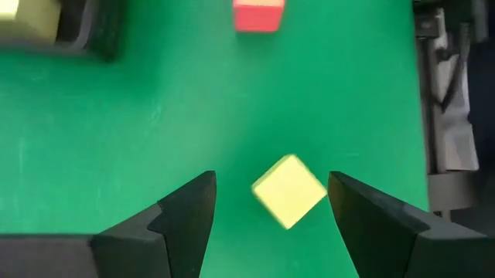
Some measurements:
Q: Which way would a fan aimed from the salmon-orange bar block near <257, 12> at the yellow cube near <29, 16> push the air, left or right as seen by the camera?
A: left
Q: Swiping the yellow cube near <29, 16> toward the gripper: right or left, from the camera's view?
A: right
